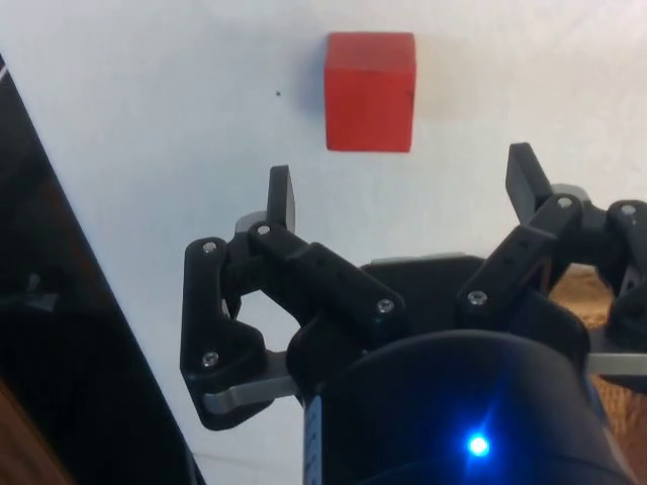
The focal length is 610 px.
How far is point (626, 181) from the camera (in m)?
0.404
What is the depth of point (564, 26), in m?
0.342
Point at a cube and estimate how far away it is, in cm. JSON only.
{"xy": [370, 91], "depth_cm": 31.8}
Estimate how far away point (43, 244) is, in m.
1.420
